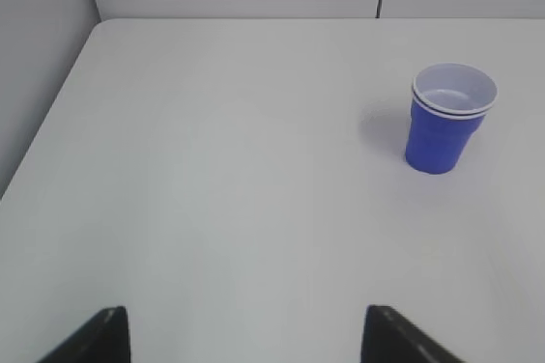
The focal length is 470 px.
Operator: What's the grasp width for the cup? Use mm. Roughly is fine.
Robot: 61
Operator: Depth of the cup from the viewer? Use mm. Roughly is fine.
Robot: 454
